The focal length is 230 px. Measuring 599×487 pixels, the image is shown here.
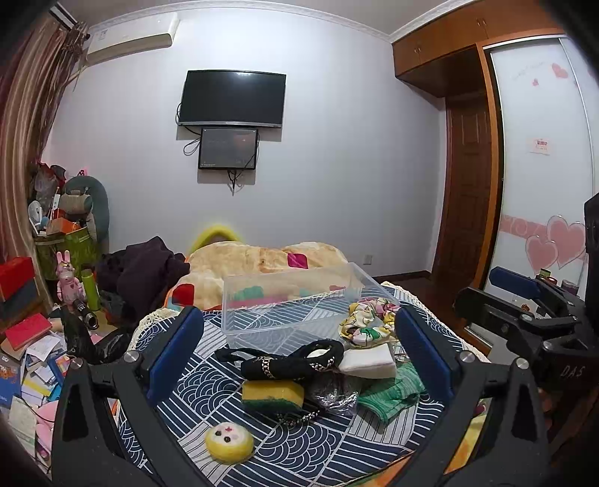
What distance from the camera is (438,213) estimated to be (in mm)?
2138

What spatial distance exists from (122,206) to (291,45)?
1.80m

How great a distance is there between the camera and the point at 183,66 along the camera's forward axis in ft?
3.84

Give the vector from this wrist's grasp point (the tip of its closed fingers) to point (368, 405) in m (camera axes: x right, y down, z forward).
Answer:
(0.075, 0.143, 0.066)

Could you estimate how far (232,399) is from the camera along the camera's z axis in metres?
0.23

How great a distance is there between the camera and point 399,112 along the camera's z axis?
1761 mm

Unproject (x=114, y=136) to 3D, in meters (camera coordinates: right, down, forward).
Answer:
(-1.364, -0.777, 1.147)

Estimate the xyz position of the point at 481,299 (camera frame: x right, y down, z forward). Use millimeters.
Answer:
(102, 32, 97)

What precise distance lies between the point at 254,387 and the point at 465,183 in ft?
7.79

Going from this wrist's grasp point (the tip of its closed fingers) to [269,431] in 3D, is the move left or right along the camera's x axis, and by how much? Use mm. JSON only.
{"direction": "left", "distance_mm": 33}

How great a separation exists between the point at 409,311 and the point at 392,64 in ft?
8.19

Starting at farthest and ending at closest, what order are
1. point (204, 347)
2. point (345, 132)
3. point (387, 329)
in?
point (345, 132) > point (204, 347) > point (387, 329)

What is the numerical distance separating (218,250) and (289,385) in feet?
2.51

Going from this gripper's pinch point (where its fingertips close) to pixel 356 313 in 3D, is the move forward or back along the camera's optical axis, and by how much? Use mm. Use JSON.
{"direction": "forward", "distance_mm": 148}

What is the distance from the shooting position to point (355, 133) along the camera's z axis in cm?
169.7

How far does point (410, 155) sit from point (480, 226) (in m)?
0.94

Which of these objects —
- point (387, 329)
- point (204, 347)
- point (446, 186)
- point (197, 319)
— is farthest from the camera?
point (446, 186)

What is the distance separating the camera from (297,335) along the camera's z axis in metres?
0.28

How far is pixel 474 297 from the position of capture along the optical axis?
0.332 feet

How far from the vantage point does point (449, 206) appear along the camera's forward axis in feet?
6.52

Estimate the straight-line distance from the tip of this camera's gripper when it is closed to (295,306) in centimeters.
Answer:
32.4

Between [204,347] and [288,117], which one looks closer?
[204,347]

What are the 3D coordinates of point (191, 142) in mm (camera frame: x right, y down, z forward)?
(-756, -697, 1366)

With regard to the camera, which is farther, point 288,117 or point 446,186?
point 446,186

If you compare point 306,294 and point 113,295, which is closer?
point 306,294

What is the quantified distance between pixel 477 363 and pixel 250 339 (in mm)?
259

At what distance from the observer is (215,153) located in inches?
54.15
